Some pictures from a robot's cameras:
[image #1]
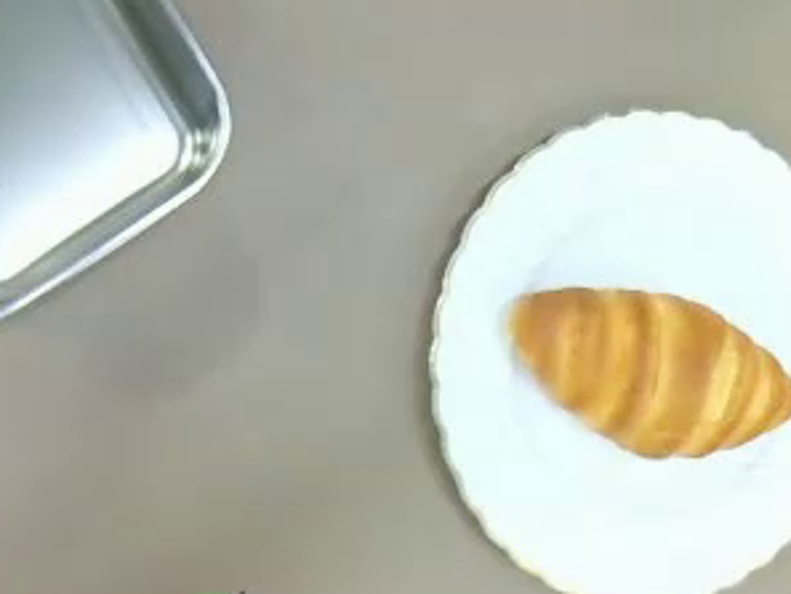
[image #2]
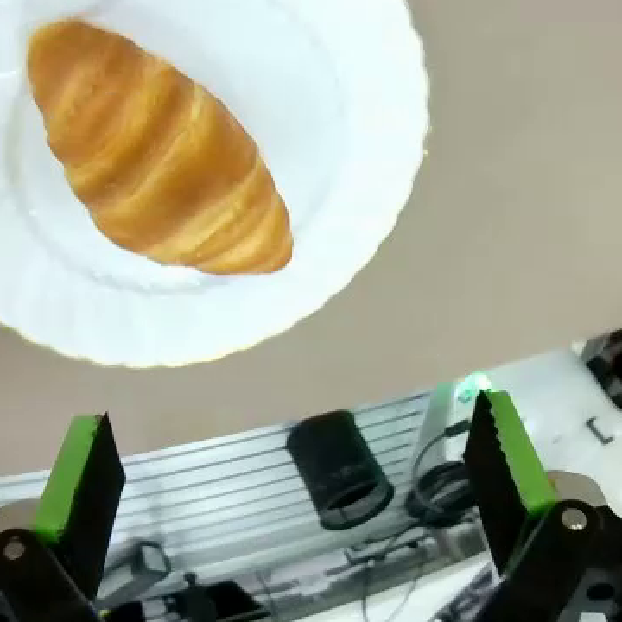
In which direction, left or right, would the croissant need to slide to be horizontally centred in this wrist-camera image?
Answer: right
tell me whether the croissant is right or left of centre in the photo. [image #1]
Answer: right
